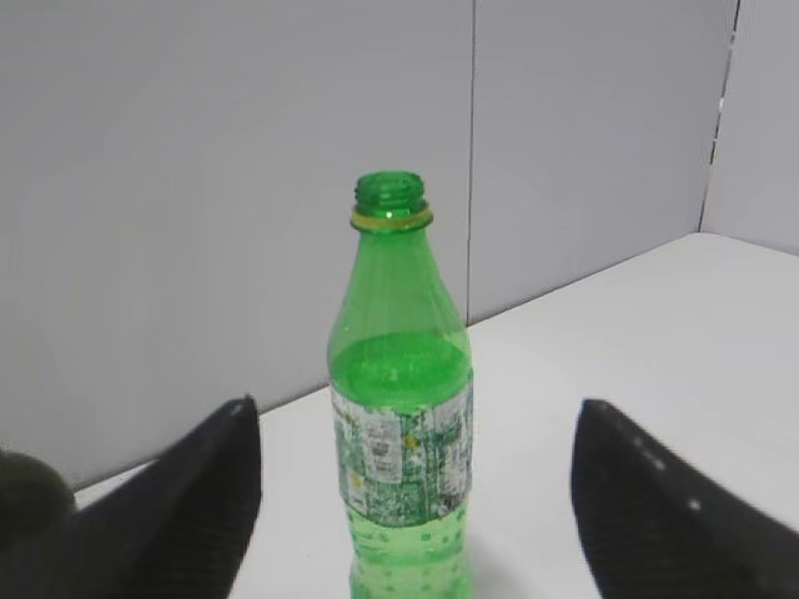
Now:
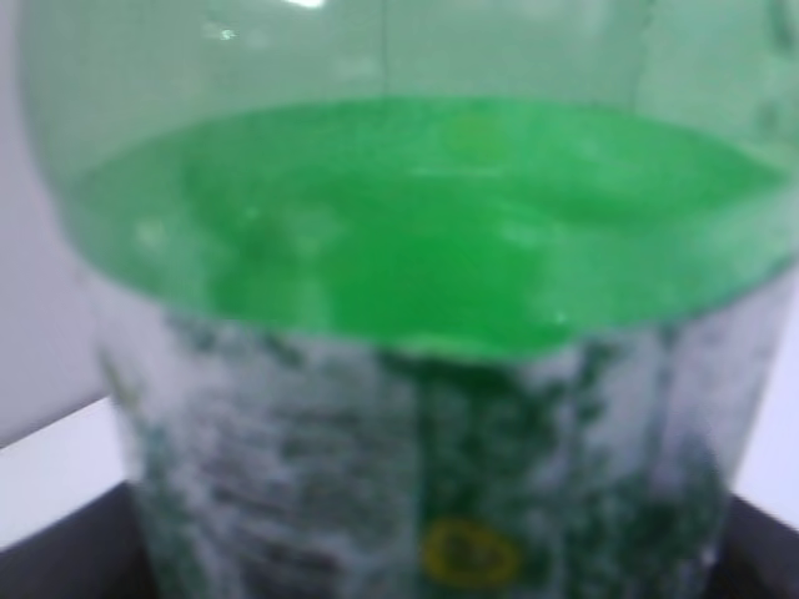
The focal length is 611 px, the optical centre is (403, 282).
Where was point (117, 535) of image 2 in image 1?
on the gripper
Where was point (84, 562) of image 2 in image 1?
on the gripper
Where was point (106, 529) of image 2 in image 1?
on the gripper
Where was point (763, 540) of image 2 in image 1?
on the gripper
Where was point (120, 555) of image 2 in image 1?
on the gripper
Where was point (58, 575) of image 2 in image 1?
on the gripper
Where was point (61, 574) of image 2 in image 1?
on the gripper
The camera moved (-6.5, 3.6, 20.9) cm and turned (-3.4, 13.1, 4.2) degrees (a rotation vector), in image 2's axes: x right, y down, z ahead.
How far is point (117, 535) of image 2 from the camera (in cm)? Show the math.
Match in image 1: it moves with the camera, so can't triangulate
Estimated depth ≈ 7.4 cm
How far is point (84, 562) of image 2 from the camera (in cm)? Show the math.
Match in image 1: it moves with the camera, so can't triangulate
Estimated depth ≈ 6.8 cm
